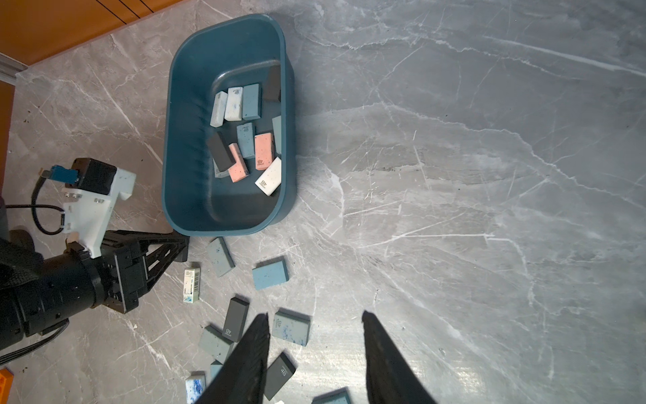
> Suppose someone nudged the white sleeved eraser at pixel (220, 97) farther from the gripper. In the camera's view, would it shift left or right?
left
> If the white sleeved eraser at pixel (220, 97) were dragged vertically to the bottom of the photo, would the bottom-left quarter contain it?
yes
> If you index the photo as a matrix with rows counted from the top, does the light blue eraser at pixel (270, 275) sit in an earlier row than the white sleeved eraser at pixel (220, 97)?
no
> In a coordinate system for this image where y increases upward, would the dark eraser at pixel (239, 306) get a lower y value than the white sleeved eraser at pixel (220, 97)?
yes
